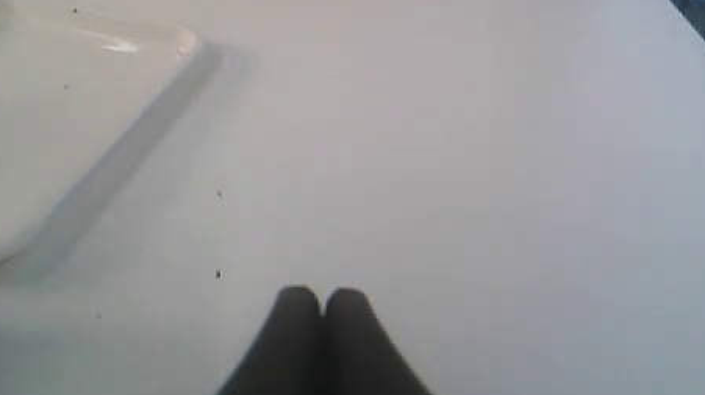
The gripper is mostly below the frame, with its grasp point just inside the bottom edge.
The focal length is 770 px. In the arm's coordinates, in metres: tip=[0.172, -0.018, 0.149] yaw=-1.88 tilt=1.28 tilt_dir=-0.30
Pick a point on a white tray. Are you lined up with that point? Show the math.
White tray: at (38, 91)
Where the gripper would land if it went straight down: below the image
Error right in the image: about -0.172 m
Error up in the image: about 0.337 m
Image right, in the arm's axes = (cos(yaw), sin(yaw)) = (cos(-1.88), sin(-1.88)) = (-0.304, -0.953)
Image up, in the arm's axes = (-sin(yaw), cos(yaw)) = (0.953, -0.304)
Move = error right * image right + error up * image up = -0.172 * (-0.304, -0.953) + 0.337 * (0.953, -0.304) = (0.373, 0.061) m
Goal = tip + move = (0.172, -0.018) + (0.373, 0.061) = (0.545, 0.043) m
Distance to move = sqrt(0.373^2 + 0.061^2) = 0.378 m
Lined up (within 0.02 m)? 0.378 >= 0.02, so no
